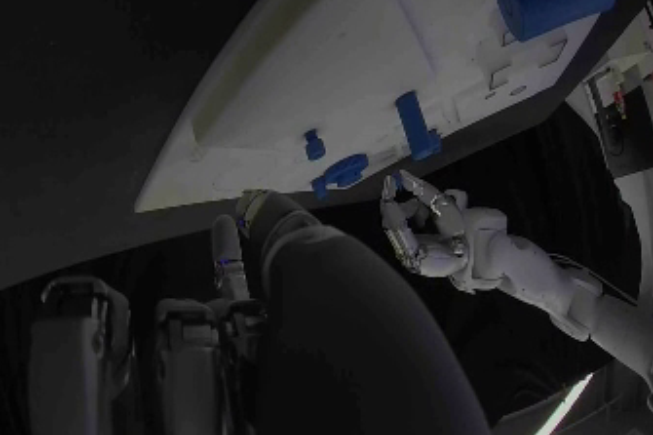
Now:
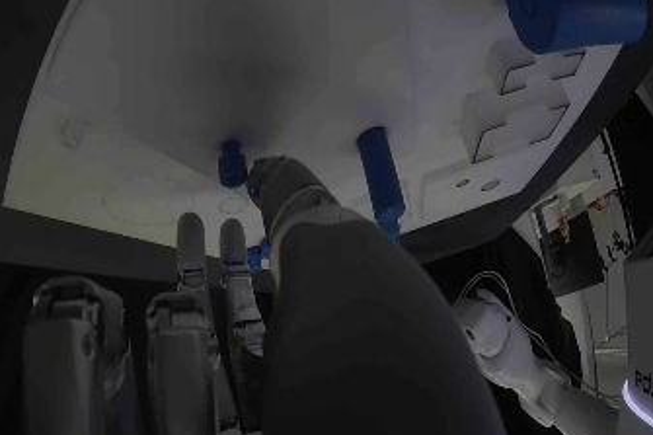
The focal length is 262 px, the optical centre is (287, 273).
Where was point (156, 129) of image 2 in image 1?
[265, 141]
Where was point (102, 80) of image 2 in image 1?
[236, 131]
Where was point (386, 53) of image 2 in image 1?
[408, 58]
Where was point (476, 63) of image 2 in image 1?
[480, 25]
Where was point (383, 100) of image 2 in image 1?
[409, 78]
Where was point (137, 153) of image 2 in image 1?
[241, 149]
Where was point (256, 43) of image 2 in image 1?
[327, 85]
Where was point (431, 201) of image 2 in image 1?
[465, 111]
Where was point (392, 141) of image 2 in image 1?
[421, 94]
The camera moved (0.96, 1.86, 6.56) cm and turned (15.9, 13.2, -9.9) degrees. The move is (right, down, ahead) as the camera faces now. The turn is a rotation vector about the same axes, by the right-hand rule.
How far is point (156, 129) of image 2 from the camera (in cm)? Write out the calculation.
Match in image 1: (265, 141)
Lens distortion: too large to triangulate
Depth by eye ≈ 8.6 cm
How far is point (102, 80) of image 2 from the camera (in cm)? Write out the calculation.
Match in image 1: (236, 131)
Lens distortion: too large to triangulate
Depth by eye ≈ 5.9 cm
